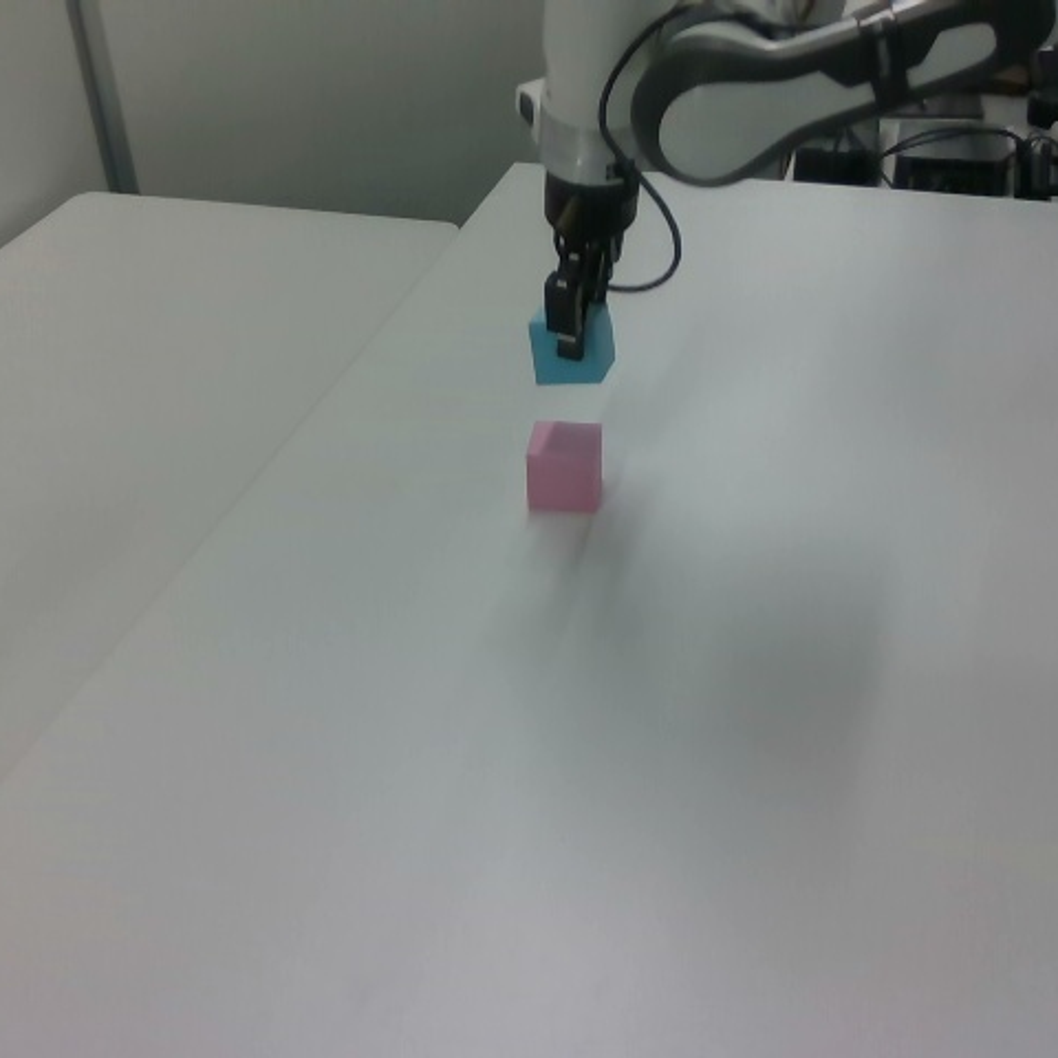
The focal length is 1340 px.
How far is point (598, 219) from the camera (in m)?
1.051
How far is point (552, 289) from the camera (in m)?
1.075
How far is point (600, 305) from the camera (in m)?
1.192
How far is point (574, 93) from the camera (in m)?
0.974
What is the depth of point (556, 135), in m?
1.005
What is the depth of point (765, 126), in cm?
86.7
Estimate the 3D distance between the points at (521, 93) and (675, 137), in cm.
23.0
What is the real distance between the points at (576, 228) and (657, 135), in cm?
17.7
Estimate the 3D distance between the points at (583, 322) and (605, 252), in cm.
6.2
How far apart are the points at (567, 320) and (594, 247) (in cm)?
6.3
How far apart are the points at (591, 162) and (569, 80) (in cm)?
6.5
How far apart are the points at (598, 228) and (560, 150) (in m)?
0.075
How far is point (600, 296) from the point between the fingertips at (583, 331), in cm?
3.5
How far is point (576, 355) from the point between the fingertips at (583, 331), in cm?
3.6
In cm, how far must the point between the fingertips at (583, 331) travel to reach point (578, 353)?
3.7
